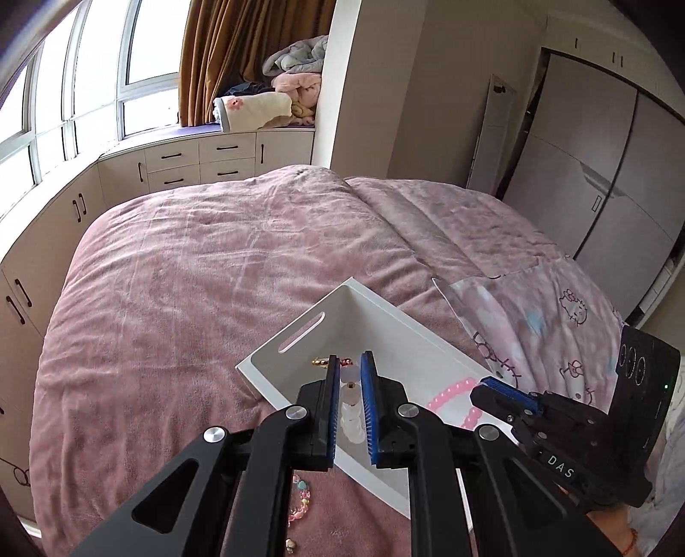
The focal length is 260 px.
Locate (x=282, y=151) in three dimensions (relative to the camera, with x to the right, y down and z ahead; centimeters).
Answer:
(-39.9, -91.7, 146.6)

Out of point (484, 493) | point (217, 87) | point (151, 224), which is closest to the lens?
point (484, 493)

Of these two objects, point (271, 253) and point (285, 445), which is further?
point (271, 253)

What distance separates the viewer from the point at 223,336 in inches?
14.23

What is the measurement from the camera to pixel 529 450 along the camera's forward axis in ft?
0.367

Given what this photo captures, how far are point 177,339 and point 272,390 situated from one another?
21.1cm

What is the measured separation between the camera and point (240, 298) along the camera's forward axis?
16.36 inches

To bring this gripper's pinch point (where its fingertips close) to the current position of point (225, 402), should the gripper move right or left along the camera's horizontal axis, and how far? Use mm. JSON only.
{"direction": "left", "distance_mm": 156}

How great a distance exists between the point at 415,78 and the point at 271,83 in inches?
37.65

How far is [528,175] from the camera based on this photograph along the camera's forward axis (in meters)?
1.758

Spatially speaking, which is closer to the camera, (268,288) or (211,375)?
(211,375)

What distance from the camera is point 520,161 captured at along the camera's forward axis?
1.789 meters

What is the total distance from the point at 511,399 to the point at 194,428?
1.130ft

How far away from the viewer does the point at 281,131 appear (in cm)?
136.4

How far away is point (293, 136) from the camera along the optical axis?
4.642 feet

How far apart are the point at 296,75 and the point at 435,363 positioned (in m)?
1.727

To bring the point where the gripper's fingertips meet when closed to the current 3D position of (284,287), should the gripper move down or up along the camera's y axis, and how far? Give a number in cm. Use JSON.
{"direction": "up", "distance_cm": 4.9}

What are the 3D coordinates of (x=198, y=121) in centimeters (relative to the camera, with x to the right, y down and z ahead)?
(-106.6, -126.4, 137.4)

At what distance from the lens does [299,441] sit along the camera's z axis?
68mm

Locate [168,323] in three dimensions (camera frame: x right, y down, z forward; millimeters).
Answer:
(-287, 45, 354)

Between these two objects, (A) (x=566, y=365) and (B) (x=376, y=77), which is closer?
(A) (x=566, y=365)

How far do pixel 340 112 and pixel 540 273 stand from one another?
1182 millimetres

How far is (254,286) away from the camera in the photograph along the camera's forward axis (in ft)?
1.446

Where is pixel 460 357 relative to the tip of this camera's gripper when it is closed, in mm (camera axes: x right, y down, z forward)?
(133, 36, 146)

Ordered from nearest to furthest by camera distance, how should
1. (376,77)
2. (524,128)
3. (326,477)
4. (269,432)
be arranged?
1. (269,432)
2. (326,477)
3. (376,77)
4. (524,128)

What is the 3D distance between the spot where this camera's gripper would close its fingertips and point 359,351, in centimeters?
26.5

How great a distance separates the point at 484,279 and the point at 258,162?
148.4cm
